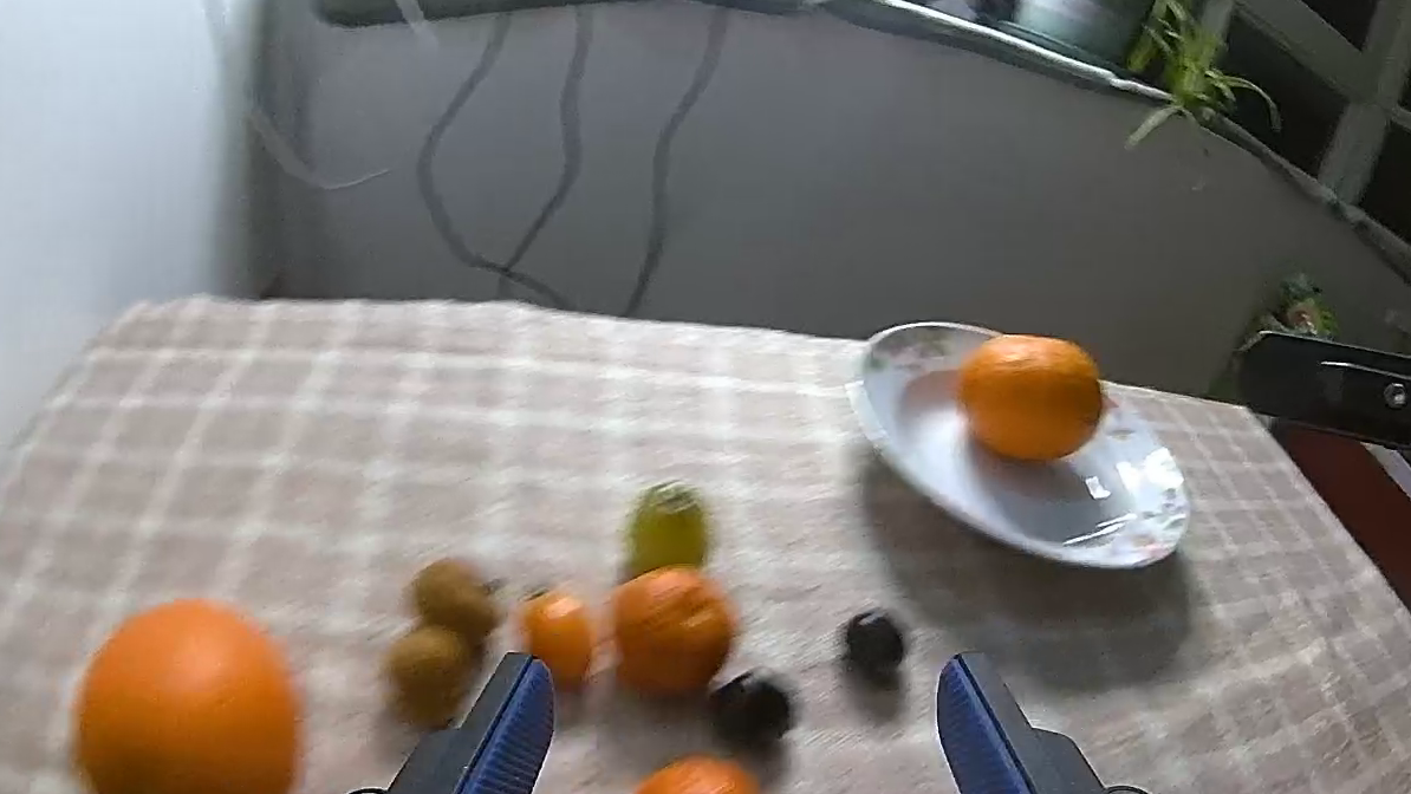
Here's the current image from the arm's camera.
Operator: what is distance of the dark fruit at 749,711 to the camera
Roughly is fine.
Robot: roughly 20 centimeters
Operator: Could a parallel gripper set to 1 centimeter close around the dark fruit at 749,711?
Robot: no
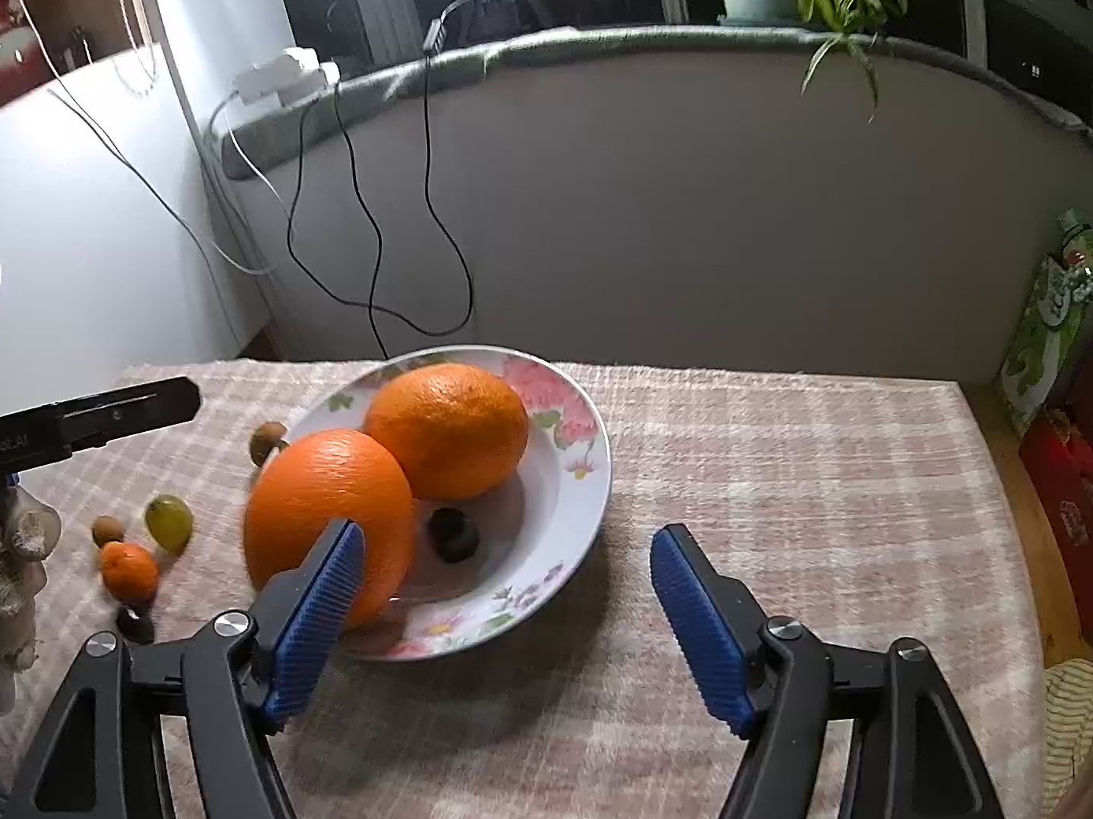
Operator: what is distance of the floral plate to the camera
Roughly is fine.
Robot: roughly 20 centimeters
Operator: Could a parallel gripper set to 5 centimeters close around the dark small fruit at 453,536?
Robot: yes
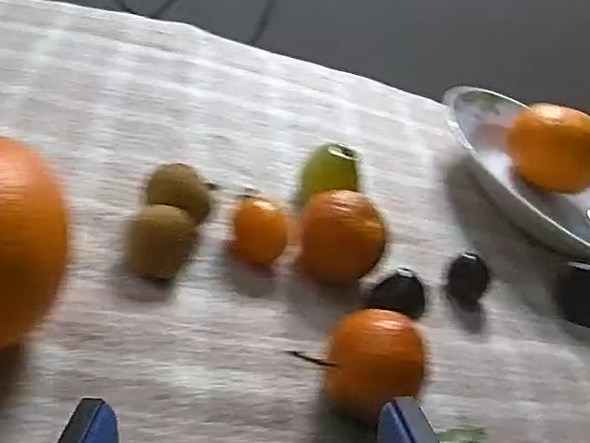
Operator: what is distance of the white plate to the camera
Roughly is fine.
Robot: roughly 28 centimeters
Operator: Could a parallel gripper set to 1.5 centimeters close around the kiwi at 160,236?
Robot: no
